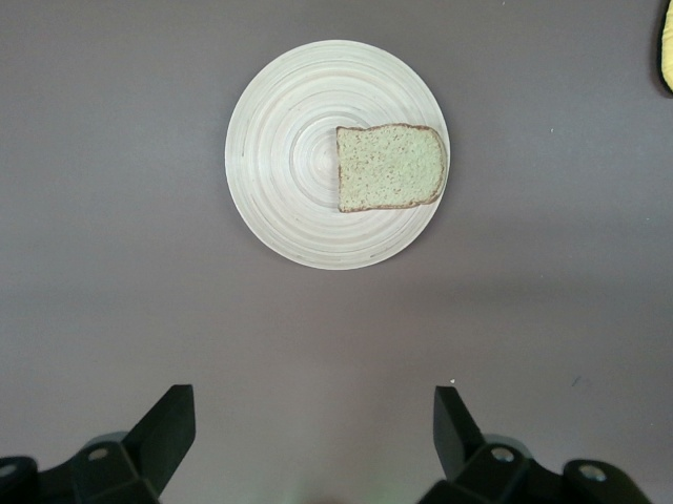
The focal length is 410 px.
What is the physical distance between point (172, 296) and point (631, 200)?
0.690 metres

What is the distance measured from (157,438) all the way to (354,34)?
1.883 feet

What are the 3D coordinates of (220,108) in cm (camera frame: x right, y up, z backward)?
(-17.2, 21.3, -58.5)

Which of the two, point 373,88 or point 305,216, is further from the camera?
point 305,216

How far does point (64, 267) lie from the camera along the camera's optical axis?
63.6cm

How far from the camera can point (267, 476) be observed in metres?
0.681

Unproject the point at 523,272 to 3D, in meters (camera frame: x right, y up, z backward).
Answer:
(0.269, -0.024, -0.597)

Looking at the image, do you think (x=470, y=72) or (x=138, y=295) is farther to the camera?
(x=138, y=295)

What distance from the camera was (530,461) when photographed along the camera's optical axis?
0.104 meters

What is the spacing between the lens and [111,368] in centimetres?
66.3

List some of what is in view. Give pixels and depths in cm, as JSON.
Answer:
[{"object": "plate", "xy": [283, 158], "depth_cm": 57.9}, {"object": "bread", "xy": [389, 168], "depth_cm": 54.3}]

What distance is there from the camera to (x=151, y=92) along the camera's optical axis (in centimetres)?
58.3

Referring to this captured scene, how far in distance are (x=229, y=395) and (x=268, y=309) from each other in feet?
0.531

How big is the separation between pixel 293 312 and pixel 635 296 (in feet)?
1.664

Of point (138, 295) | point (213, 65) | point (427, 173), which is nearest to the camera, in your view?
point (427, 173)

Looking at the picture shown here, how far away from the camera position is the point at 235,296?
63.0 cm

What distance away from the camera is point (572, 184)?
571mm

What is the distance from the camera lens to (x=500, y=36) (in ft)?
1.783
